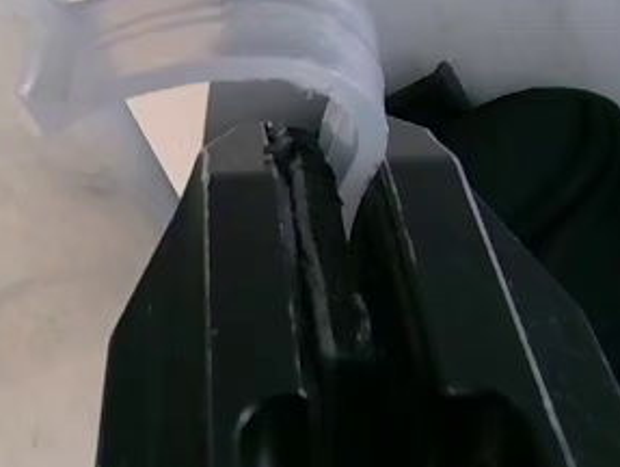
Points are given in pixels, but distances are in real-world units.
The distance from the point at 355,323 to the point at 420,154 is 0.8 in.
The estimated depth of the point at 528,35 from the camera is 31.2 in.
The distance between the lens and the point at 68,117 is 3.1 in.
